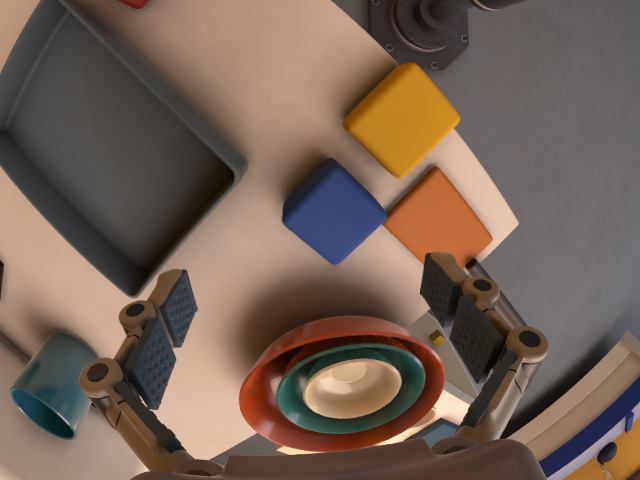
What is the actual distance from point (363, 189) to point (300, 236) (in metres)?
0.048

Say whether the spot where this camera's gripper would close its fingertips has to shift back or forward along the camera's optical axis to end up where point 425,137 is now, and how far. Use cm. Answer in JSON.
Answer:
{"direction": "forward", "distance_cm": 3.8}

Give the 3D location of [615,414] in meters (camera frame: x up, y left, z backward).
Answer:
(-1.235, -2.091, -1.254)

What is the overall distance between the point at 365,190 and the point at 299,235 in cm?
5.0

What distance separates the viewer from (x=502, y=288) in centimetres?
137.0

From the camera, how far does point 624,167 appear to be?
1.134 m

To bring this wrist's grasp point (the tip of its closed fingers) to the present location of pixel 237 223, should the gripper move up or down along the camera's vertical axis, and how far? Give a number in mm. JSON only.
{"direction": "up", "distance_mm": 31}

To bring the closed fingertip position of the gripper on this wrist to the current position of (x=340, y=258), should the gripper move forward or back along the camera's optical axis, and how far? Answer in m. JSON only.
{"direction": "forward", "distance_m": 0.063}

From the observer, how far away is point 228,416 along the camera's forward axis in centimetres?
32.4

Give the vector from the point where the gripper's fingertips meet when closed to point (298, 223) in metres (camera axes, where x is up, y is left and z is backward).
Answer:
(0.029, 0.008, -0.050)

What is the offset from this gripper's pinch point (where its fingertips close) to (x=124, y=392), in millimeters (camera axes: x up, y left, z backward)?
(-23, 49, 71)

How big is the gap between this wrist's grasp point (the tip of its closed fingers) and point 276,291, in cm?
11.8

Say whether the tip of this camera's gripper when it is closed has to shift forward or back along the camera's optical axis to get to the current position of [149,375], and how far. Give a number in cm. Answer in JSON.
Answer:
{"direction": "back", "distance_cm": 5.3}

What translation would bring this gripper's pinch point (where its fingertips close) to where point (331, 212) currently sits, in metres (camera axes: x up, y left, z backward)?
(0.035, -0.012, -0.049)

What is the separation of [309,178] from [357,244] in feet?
0.173

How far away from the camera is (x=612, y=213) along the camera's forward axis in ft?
4.108

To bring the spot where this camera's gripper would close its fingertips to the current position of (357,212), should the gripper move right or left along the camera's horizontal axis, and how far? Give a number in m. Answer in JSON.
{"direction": "right", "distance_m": 0.028}

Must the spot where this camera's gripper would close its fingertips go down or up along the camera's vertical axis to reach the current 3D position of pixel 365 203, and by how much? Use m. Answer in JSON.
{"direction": "up", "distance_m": 0.041}

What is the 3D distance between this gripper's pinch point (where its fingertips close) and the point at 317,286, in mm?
114

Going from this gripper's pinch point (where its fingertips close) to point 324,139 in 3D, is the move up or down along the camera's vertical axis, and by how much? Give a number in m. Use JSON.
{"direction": "up", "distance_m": 0.086}
